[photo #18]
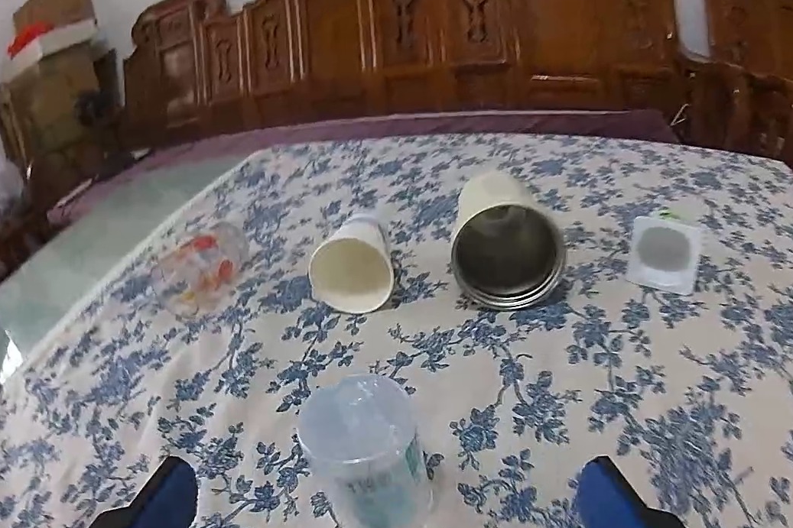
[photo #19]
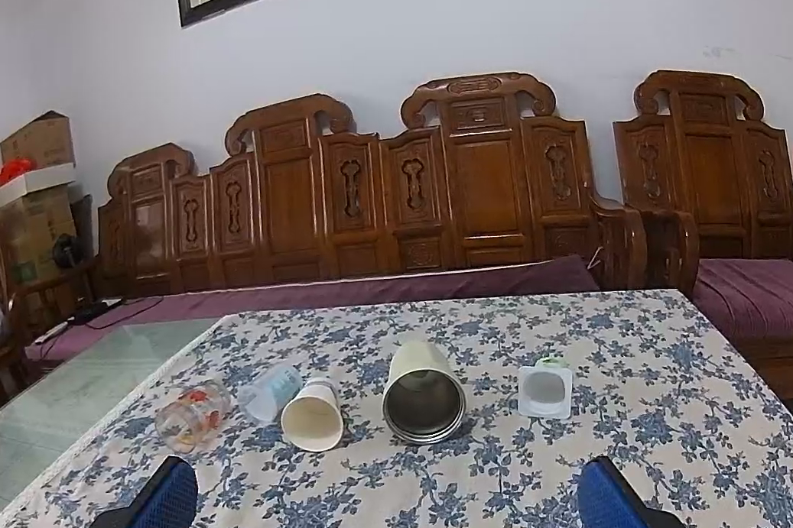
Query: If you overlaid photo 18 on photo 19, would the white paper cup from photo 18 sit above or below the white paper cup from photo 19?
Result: Above
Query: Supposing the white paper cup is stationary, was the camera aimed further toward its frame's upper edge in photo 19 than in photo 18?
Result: Yes
